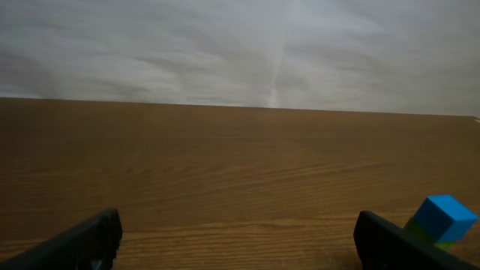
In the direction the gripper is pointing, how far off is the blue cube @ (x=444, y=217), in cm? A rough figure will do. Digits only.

9

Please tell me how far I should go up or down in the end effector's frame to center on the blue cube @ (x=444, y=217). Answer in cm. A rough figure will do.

down: 7

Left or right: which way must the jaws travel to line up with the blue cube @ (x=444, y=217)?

right

